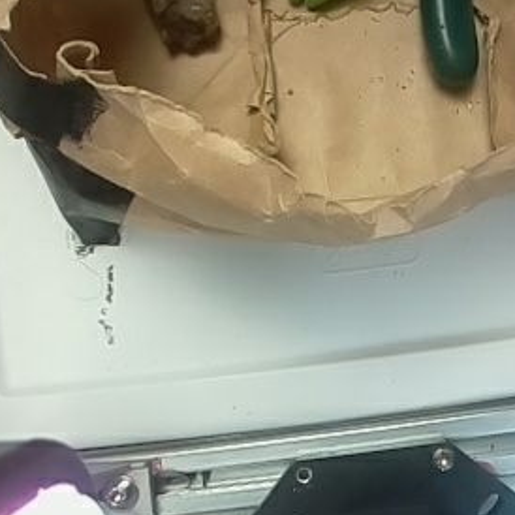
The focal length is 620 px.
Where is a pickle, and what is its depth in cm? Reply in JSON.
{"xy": [448, 2], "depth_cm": 27.5}
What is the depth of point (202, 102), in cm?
29.0
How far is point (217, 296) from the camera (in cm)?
28.5
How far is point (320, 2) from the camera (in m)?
0.291
